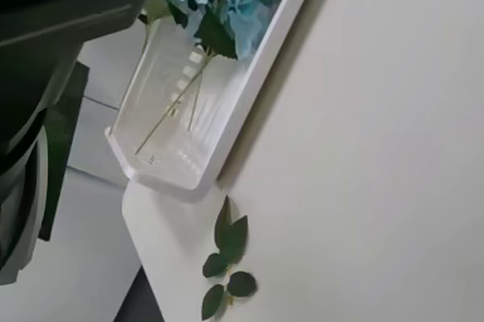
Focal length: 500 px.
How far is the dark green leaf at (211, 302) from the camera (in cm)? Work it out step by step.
Actual size ~ 4.5 cm
Endpoints: (203, 320), (220, 285)
Apparent size = sqrt((220 - 203)**2 + (320 - 285)**2) = 39 px
Distance from the camera = focal length * actual size / apparent size = 500 * 4.5 / 39 = 57.7 cm
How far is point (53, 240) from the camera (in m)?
2.650
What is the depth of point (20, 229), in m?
0.271
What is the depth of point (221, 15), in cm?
64.9
